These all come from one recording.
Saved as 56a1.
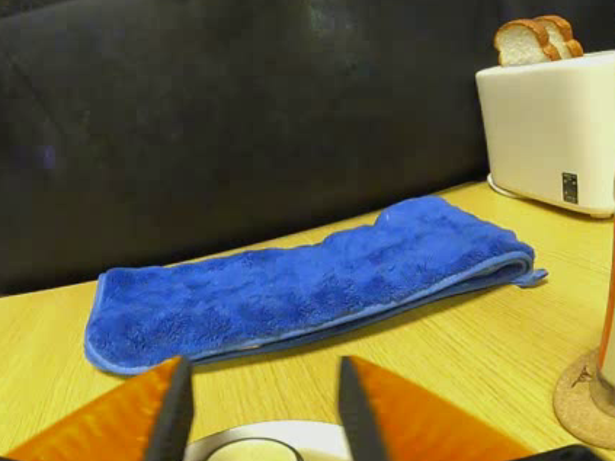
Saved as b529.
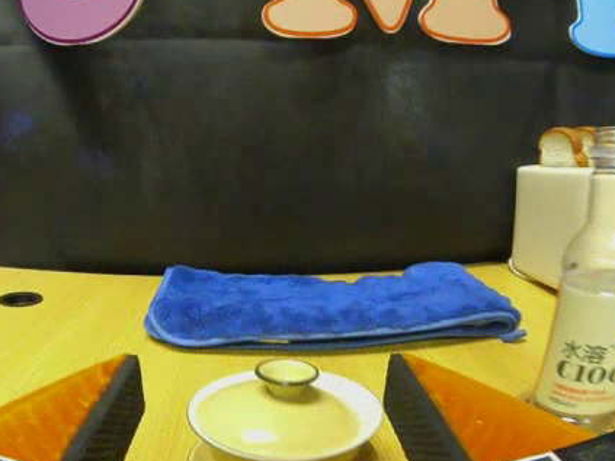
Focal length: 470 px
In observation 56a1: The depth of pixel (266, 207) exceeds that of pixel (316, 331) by 212 millimeters.
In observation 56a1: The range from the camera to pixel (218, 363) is 292 millimeters.
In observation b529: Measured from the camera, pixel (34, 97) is 503 millimeters away.
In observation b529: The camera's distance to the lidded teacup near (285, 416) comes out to 181 millimeters.
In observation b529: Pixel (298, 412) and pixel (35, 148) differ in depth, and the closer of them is pixel (298, 412).
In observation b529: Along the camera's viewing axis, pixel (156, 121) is 530 millimeters out.
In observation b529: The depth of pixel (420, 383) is 139 millimeters.
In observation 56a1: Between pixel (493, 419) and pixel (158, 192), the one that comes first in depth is pixel (493, 419).
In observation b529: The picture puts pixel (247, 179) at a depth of 563 millimeters.
